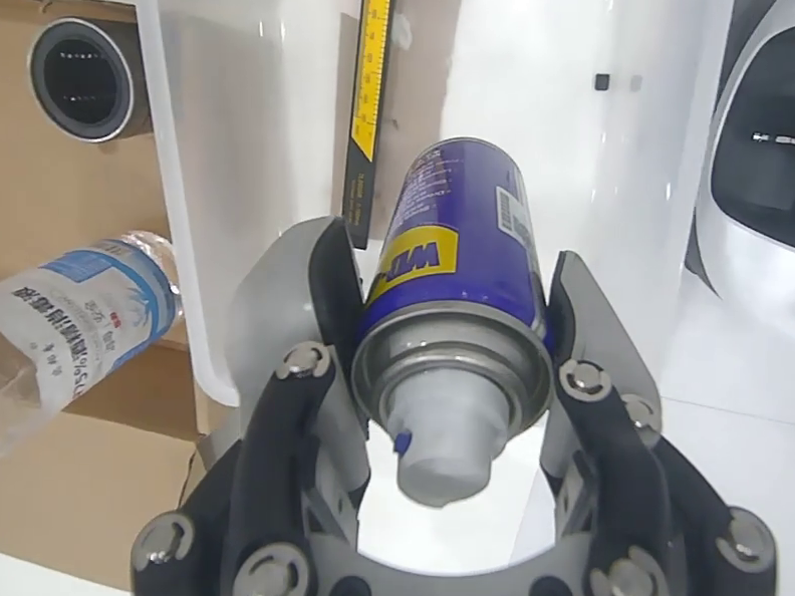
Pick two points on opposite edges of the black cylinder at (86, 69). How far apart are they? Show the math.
Physical size: about 5.1 cm
Opposite edges: (77, 17), (99, 142)
Apparent size = sqrt((99 - 77)^2 + (142 - 17)^2) = 127 px
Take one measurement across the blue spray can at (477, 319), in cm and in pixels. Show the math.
Physical size: about 4.2 cm
Opposite edges: (358, 331), (544, 313)
Apparent size = sqrt((544 - 358)^2 + (331 - 313)^2) = 187 px
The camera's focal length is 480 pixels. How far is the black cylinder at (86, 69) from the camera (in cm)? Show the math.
Distance from the camera = focal length * physical size / apparent size = 480 * 5.1 / 127 = 19.3 cm
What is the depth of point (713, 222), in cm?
70.6
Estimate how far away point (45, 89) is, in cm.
19.8
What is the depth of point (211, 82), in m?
0.206
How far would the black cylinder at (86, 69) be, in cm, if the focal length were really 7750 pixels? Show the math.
Distance from the camera = focal length * physical size / apparent size = 7750 * 5.1 / 127 = 311.2 cm
